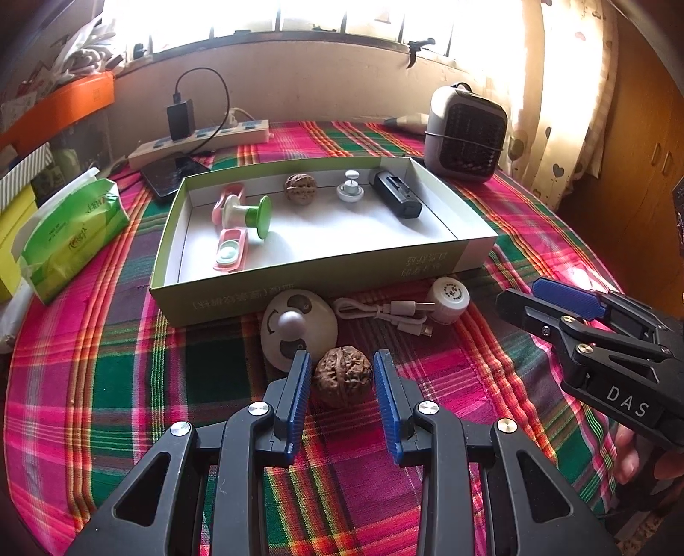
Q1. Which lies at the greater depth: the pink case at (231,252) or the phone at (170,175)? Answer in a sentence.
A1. The phone is further away.

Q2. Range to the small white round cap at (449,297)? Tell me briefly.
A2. 0.155 meters or so.

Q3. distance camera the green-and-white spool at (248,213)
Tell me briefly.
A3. Roughly 0.181 meters from the viewpoint.

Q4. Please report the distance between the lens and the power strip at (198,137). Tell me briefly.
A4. Approximately 0.326 meters.

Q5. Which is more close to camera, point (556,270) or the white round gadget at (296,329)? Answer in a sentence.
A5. The white round gadget at (296,329) sits closer.

